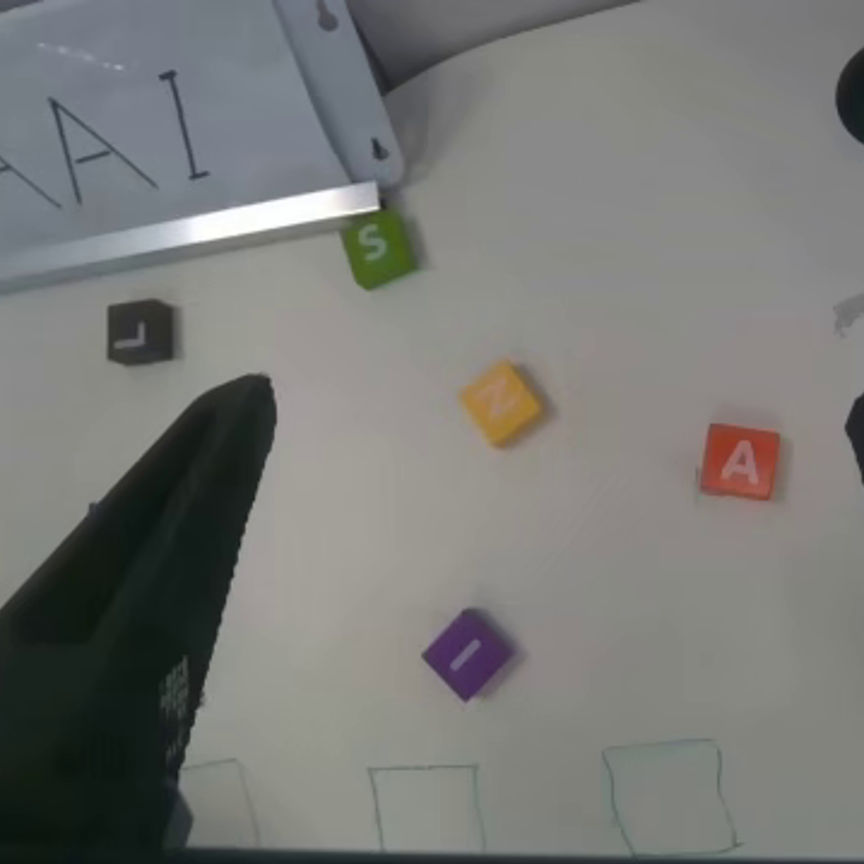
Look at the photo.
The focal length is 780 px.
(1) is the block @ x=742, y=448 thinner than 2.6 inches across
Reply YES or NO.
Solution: YES
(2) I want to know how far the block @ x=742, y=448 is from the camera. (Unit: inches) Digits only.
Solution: 13
